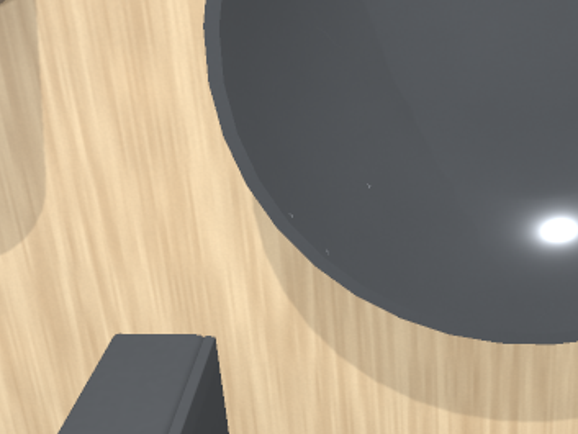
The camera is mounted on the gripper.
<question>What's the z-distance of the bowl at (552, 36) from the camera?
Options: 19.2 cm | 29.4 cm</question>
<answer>19.2 cm</answer>
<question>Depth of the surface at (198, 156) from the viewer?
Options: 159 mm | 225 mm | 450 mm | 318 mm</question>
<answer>225 mm</answer>
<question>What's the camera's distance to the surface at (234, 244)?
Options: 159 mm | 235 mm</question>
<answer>235 mm</answer>
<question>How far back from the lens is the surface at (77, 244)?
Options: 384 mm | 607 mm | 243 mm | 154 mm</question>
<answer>243 mm</answer>
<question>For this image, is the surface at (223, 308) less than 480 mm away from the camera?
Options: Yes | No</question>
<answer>Yes</answer>
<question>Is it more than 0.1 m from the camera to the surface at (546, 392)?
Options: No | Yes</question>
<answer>Yes</answer>
